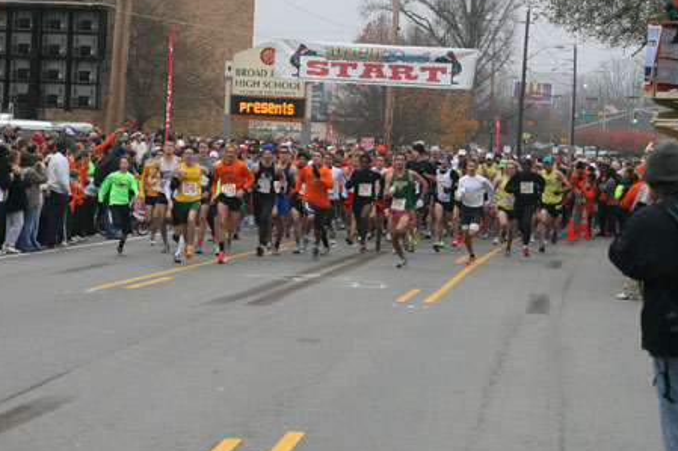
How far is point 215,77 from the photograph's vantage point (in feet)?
214

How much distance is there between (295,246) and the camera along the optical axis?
997 inches

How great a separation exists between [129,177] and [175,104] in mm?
38367

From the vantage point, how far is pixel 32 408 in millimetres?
8437

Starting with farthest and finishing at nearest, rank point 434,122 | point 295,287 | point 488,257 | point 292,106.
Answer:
point 434,122, point 292,106, point 488,257, point 295,287

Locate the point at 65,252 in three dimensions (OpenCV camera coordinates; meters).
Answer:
(-4.73, 0.47, 22.08)

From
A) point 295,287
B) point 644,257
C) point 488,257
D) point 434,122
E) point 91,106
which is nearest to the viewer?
point 644,257

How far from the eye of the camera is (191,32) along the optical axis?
64974 mm

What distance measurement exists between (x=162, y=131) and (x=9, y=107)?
4.17 metres

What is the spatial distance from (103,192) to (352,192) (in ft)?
15.5

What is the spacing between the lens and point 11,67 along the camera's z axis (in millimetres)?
30271

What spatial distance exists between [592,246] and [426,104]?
39233 millimetres

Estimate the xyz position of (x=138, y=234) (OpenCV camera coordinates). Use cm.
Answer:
(-442, 20, 2815)

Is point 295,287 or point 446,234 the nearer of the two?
point 295,287

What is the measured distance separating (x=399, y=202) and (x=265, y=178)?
2.52 m

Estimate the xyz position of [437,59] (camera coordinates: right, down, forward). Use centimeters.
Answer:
(305, -518, 4006)

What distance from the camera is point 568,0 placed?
35279mm

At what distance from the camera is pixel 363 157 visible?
78.6 ft

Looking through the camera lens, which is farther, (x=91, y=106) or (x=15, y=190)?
(x=91, y=106)

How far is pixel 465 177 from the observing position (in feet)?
79.7

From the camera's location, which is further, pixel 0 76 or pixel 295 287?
pixel 0 76

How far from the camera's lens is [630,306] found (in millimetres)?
16650

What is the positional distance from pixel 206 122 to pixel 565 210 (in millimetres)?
35157
